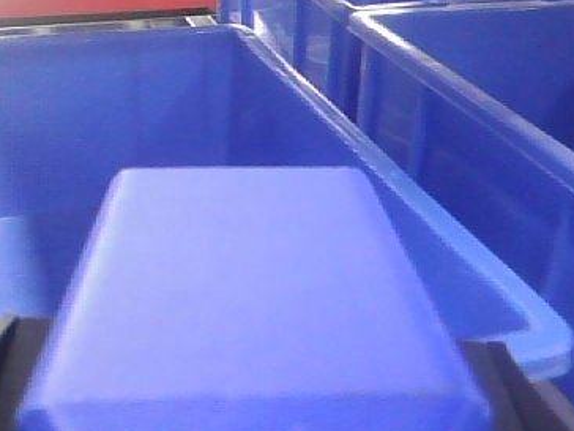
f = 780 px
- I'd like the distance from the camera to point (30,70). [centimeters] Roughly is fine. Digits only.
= 67
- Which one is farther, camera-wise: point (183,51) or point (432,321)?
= point (183,51)
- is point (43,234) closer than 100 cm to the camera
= Yes
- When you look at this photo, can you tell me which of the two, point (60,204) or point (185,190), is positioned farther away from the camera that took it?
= point (60,204)
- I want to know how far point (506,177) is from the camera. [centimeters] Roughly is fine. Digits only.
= 57
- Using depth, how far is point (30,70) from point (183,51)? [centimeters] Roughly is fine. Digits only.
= 14
